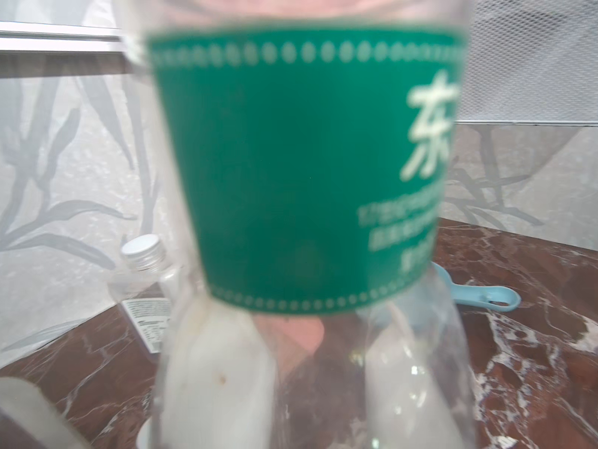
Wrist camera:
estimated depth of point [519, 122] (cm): 39.0
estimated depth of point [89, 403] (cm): 32.6
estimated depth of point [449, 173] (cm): 59.6
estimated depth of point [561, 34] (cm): 36.0
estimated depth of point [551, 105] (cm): 38.5
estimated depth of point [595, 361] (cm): 25.8
